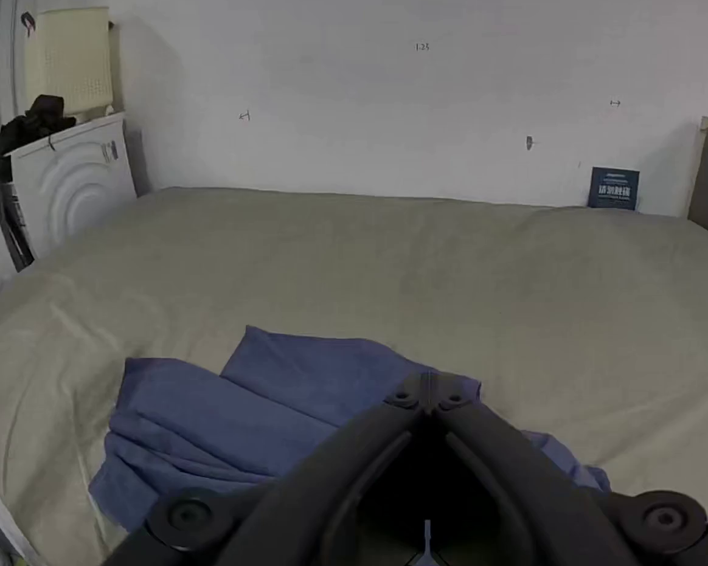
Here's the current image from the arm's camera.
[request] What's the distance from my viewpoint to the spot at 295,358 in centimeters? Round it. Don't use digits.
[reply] Forty-eight centimetres.
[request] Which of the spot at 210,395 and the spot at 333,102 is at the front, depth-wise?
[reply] The spot at 210,395.
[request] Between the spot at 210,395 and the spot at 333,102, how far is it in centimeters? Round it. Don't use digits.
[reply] Ninety-two centimetres.
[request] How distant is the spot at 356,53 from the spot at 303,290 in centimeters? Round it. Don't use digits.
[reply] Seventy-five centimetres.
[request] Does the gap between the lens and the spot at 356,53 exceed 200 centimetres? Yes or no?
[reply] No.
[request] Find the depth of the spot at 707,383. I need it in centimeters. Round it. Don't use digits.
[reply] Twenty-nine centimetres.
